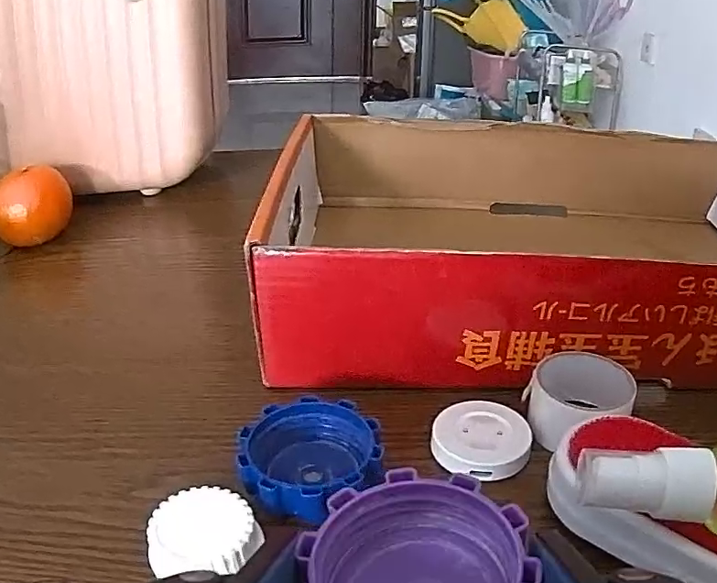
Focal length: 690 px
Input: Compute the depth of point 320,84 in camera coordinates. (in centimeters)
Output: 459 cm
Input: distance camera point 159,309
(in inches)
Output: 15 in
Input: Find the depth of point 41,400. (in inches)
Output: 12 in
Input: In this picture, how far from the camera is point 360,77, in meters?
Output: 4.68 m
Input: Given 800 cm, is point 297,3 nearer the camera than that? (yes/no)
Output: yes
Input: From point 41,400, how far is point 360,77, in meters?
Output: 4.64 m
